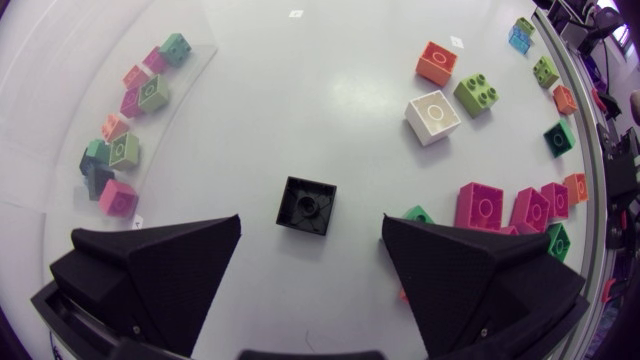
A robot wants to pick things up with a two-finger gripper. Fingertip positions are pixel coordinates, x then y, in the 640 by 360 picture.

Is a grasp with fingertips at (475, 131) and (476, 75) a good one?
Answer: Yes

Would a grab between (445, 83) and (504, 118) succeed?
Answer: No

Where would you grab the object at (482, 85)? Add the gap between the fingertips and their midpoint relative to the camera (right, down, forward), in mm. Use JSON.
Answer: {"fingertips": [[455, 100], [496, 104]], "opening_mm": 52, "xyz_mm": [153, -56, 162]}

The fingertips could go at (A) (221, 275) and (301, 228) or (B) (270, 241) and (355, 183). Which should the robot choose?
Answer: B

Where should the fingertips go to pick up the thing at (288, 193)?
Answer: [[273, 200], [349, 217]]

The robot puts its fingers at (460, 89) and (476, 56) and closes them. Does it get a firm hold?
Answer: No

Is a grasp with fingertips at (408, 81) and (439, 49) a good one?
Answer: Yes

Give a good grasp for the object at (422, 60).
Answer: [[421, 48], [440, 94]]

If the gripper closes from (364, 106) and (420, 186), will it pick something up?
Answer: No

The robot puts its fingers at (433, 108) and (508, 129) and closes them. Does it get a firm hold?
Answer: No

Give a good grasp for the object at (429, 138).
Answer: [[378, 111], [472, 135]]

